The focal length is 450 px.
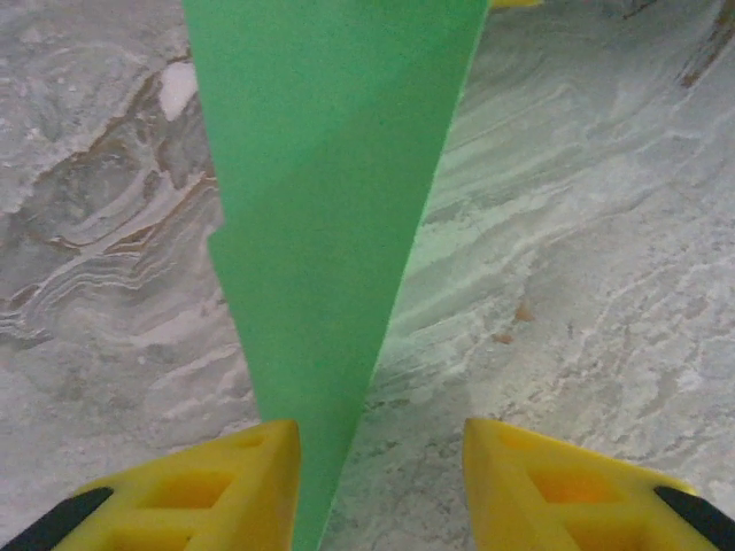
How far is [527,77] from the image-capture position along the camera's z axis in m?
0.116

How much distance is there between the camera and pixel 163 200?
0.145 meters

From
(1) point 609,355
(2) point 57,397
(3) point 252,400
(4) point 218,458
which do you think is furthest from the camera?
(2) point 57,397

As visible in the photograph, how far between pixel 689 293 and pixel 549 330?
32 mm

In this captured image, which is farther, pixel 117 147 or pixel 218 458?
pixel 117 147

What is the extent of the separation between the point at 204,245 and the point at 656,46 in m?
0.133

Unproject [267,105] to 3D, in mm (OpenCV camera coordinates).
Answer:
(-32, -52, 137)

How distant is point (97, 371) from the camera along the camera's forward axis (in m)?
0.147

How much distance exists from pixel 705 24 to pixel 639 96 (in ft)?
0.070

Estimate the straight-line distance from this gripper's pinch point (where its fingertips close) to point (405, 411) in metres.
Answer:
0.026

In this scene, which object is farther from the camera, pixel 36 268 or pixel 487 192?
pixel 36 268

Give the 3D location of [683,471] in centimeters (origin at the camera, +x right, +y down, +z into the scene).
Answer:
(6.9, 4.3, 9.9)

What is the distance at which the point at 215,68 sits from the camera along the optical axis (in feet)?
0.472

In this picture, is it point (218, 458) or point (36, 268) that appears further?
point (36, 268)

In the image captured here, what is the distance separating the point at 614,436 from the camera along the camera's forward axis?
103 millimetres

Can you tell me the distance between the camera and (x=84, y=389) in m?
0.148

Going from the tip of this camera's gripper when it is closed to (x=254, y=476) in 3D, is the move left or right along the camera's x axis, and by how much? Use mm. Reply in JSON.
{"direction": "left", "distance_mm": 19}

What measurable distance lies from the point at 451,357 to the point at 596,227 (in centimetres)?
4.8

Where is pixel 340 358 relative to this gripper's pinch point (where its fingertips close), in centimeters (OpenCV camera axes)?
(-1.0, -1.2, 3.1)

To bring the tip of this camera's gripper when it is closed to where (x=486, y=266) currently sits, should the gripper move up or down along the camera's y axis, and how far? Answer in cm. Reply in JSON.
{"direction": "up", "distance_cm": 3.7}

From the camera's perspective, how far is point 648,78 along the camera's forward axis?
108mm

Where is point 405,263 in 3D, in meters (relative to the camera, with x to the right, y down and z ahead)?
(0.009, -0.003, 0.121)

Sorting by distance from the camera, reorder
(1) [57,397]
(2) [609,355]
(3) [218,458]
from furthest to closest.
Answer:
(1) [57,397], (2) [609,355], (3) [218,458]

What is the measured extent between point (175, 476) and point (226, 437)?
12mm

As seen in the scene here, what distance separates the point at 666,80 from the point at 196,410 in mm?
154

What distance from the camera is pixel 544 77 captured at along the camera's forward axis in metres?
0.115

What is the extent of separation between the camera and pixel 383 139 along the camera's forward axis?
0.413ft
